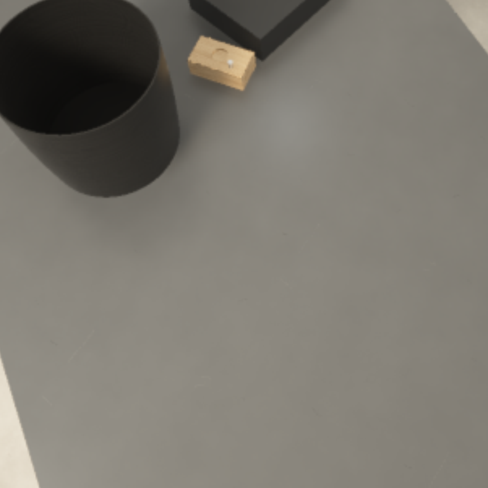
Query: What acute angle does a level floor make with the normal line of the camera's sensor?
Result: 69 degrees
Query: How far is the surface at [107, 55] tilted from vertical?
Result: 4 degrees
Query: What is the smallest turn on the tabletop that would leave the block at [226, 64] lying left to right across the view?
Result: 23 degrees
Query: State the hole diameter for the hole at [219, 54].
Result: 2 centimetres
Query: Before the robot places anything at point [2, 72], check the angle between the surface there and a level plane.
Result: 89 degrees
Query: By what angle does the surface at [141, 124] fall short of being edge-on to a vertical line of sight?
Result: 1 degree
